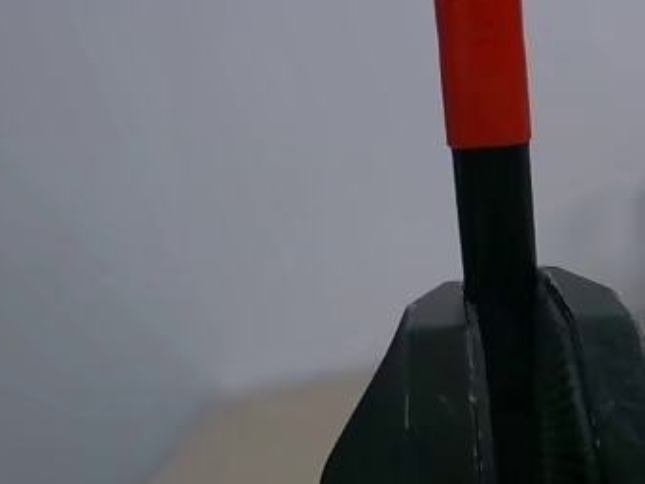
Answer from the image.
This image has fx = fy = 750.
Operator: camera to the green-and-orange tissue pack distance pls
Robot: Not in the image
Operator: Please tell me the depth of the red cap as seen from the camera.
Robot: About 8.5 cm
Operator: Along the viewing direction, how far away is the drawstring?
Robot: Drawstring not found
